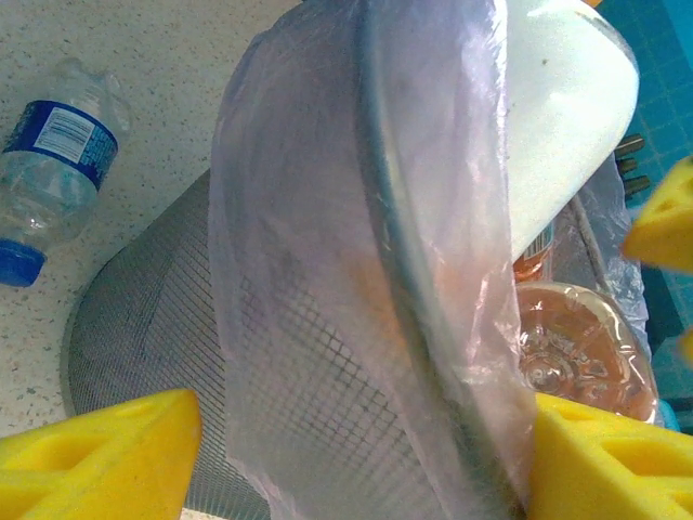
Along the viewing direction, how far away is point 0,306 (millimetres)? 256 mm
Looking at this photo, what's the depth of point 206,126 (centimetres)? 42.6 cm
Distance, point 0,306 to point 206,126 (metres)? 0.246 m
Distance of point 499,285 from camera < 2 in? no
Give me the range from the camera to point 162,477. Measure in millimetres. 77 mm
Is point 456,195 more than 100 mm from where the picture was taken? no
